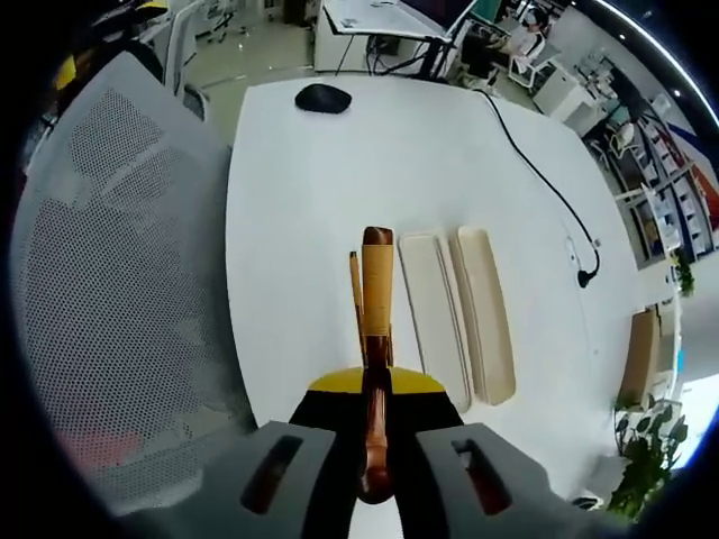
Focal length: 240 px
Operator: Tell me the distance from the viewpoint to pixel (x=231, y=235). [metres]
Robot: approx. 0.262 m
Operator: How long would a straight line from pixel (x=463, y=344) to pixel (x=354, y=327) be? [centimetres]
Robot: approx. 13.8 cm
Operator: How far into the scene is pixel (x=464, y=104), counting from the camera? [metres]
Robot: approx. 0.438 m
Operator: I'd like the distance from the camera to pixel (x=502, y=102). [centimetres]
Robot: approx. 49.9 cm
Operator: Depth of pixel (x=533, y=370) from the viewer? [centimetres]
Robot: approx. 27.8 cm
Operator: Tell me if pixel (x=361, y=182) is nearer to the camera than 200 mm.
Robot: no
